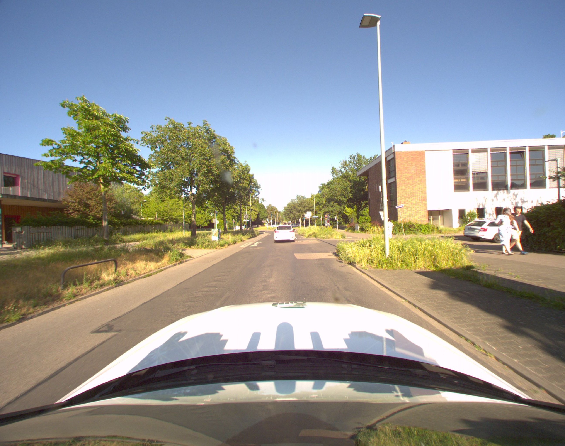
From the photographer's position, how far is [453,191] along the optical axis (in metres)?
24.9

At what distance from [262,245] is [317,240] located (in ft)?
17.9

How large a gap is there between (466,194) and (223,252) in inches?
1119

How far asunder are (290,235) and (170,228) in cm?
2184

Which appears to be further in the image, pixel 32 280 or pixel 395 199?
pixel 395 199

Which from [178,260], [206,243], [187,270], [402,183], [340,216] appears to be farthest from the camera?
[340,216]

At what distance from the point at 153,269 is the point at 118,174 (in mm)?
3870

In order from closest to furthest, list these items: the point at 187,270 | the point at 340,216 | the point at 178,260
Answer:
the point at 187,270 → the point at 178,260 → the point at 340,216

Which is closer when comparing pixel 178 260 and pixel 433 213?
pixel 178 260

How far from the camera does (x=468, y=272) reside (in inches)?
203

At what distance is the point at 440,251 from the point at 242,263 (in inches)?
260

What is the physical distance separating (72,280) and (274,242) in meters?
12.7

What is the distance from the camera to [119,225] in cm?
2096

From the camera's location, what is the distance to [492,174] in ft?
81.6

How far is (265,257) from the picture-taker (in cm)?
929

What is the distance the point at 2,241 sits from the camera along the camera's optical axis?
56.6ft

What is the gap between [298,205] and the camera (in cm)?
7300

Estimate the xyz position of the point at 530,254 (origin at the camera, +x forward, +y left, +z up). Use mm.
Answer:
(7057, -8141, -1096)

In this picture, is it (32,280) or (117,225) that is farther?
(117,225)

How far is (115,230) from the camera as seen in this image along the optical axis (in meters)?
20.6

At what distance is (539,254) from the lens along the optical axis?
702cm

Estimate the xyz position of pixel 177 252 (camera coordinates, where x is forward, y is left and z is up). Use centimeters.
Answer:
(970, 499, -138)

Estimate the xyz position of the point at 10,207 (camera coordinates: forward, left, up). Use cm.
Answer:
(1789, 2337, 122)
